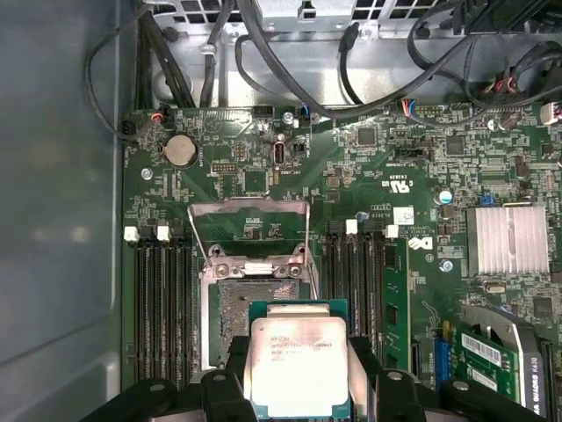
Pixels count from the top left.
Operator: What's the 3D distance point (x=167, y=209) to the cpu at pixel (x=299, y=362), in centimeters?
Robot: roughly 13.2 cm
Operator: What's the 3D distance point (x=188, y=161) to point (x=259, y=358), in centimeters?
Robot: roughly 13.2 cm
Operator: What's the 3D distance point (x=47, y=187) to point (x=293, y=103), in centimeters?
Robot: roughly 15.5 cm
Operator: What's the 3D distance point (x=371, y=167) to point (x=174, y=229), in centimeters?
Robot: roughly 13.3 cm
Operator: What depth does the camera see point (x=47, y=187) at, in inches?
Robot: It's about 6.4 in away.
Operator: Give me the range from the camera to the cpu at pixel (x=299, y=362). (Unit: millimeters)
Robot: I'd say 153 mm.
